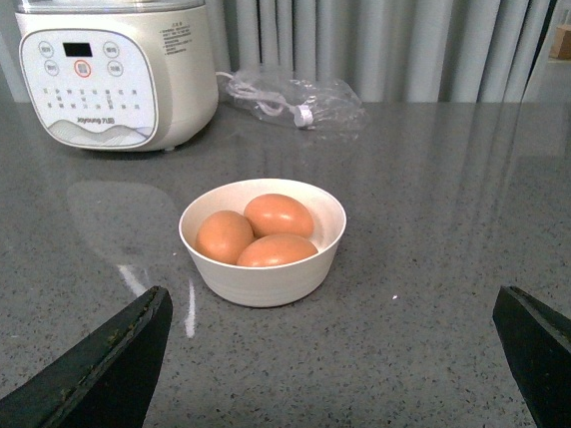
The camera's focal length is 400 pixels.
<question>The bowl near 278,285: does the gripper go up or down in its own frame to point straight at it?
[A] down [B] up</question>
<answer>A</answer>
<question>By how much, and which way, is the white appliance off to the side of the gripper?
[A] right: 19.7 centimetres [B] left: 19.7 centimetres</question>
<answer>B</answer>
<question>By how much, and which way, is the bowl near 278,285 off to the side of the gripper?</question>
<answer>left: 1.8 centimetres</answer>
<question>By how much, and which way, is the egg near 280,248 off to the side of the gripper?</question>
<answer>left: 1.7 centimetres</answer>
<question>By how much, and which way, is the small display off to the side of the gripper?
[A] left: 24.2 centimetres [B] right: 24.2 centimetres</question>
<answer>A</answer>
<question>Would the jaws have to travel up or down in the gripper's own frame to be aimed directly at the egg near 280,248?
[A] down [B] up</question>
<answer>A</answer>
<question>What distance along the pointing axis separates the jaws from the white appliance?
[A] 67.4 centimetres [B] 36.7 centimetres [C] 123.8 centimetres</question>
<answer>B</answer>
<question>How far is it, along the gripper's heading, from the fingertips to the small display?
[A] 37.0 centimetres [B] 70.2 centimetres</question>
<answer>A</answer>
